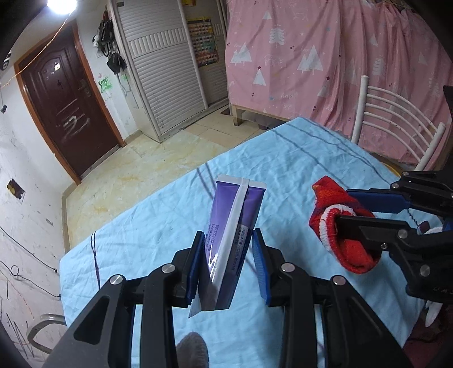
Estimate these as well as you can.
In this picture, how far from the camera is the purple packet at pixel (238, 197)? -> 13.5 cm
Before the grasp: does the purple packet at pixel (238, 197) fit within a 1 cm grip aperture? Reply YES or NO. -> NO
